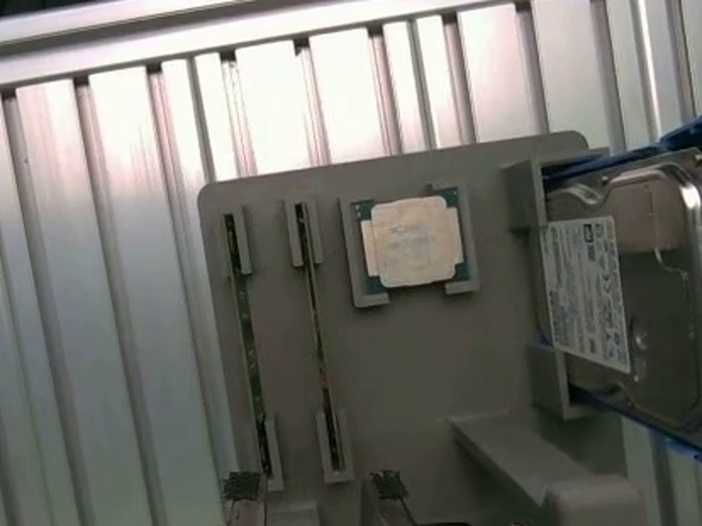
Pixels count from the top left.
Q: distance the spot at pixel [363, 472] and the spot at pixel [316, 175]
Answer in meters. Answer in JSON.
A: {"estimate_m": 0.159}
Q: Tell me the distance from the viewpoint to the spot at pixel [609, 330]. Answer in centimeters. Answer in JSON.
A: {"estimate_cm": 28.2}
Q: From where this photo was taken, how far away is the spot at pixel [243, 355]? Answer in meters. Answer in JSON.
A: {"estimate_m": 0.341}
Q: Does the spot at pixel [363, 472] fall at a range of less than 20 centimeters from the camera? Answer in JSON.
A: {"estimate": false}
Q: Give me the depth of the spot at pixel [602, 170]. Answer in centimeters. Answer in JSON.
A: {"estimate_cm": 28.2}
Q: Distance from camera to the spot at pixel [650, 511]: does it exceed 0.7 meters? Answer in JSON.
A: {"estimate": false}
